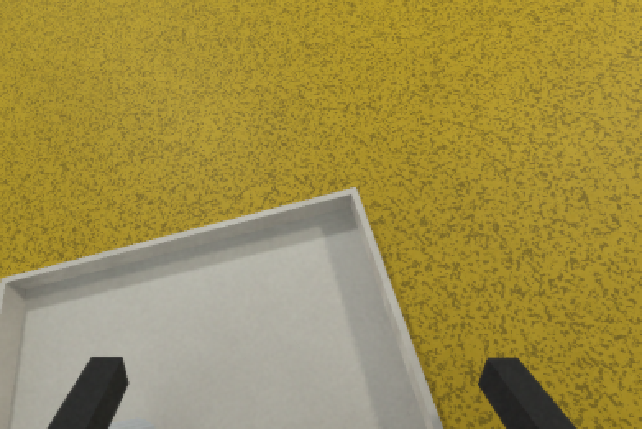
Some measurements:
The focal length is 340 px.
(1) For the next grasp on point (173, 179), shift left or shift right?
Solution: From what I can see, left.
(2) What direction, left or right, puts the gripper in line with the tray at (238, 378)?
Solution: That's left.
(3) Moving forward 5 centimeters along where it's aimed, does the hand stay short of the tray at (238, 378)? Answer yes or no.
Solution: no
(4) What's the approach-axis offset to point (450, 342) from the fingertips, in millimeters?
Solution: That'd be 28 millimeters.
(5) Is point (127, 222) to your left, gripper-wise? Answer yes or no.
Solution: yes
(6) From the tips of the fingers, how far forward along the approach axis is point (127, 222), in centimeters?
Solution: Approx. 9.5 centimeters.
